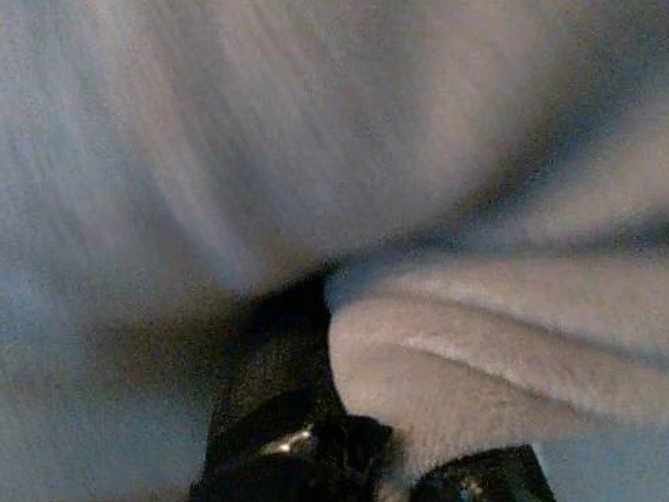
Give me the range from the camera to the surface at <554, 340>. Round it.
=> The camera is 6 cm from the surface at <554, 340>.
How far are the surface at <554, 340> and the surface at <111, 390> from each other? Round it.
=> They're about 5 cm apart.
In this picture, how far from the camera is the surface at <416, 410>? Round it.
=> Depth: 6 cm.
